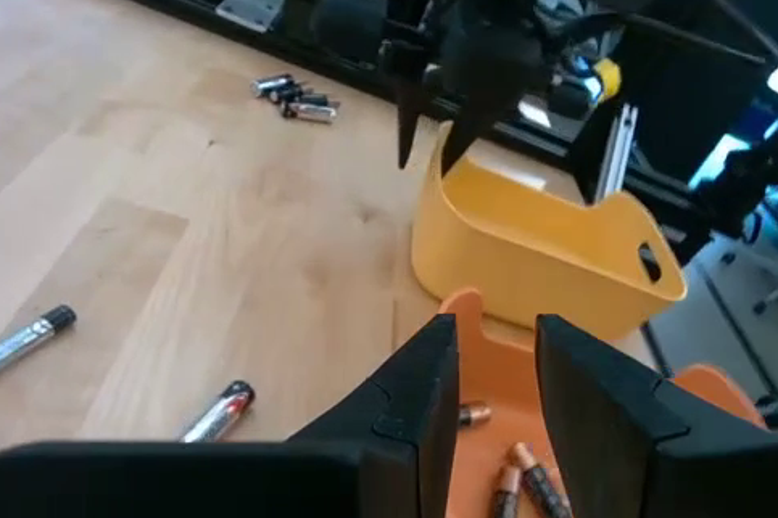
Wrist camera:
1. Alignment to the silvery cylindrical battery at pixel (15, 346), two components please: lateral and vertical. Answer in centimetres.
left by 20.1 cm and down by 6.3 cm
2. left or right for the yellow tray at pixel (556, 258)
right
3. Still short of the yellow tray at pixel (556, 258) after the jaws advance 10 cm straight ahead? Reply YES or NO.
YES
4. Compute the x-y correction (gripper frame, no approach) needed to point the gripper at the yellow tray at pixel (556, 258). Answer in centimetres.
right by 6.0 cm and down by 6.7 cm
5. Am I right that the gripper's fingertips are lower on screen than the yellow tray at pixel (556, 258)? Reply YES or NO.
YES
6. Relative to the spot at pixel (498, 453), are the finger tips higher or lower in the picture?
higher
